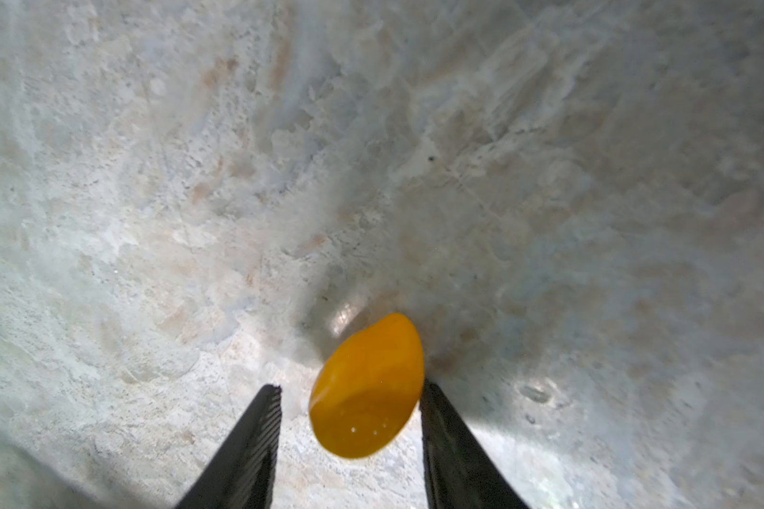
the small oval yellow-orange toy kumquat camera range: 8 cm
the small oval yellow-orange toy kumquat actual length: 4 cm
